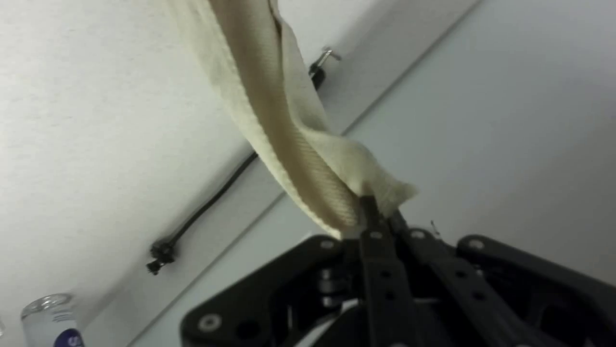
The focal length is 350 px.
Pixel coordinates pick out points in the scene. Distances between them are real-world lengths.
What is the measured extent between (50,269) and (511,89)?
780 millimetres

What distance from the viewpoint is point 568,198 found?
465mm

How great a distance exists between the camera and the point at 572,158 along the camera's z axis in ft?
1.530

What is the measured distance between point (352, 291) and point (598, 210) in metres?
0.480

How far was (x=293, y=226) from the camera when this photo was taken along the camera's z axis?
24.49 inches

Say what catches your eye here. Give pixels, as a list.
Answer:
- towel [308,149]

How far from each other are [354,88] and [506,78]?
0.224m

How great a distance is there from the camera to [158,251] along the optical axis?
697mm

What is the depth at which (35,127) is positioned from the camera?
382 mm

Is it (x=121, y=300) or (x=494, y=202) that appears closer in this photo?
(x=494, y=202)

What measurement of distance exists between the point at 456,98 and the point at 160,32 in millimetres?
414

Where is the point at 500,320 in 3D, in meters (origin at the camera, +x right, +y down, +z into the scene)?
(0.042, 0.032, 0.078)

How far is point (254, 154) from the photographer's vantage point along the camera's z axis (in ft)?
2.173

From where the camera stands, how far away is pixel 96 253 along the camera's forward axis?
634mm

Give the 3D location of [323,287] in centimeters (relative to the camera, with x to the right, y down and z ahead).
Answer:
(0.5, 3.9, 12.2)

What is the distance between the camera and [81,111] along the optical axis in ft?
1.310

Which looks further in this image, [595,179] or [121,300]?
[121,300]

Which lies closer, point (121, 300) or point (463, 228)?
point (463, 228)
